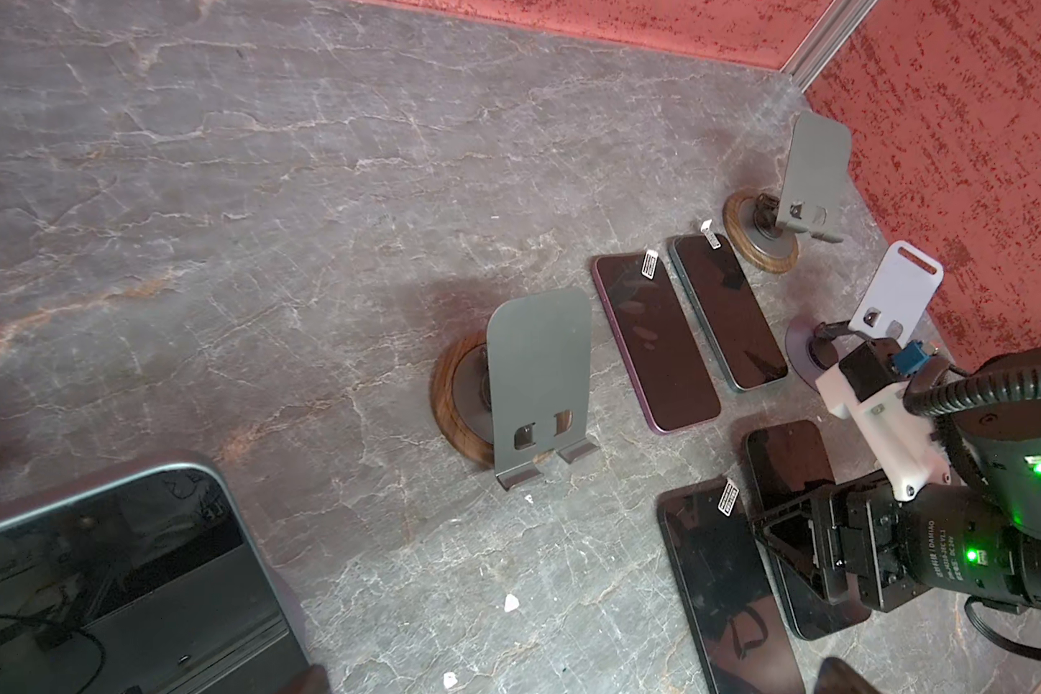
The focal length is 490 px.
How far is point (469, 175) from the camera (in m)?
0.390
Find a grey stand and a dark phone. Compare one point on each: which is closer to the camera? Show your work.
Grey stand: at (538, 326), depth ≈ 26.0 cm
Dark phone: at (739, 332), depth ≈ 43.6 cm
Compare the depths: 26.0 < 43.6
Closer: grey stand
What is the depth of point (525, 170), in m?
0.416
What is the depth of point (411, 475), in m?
0.289
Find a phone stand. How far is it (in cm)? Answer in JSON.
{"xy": [791, 209], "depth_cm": 45.0}
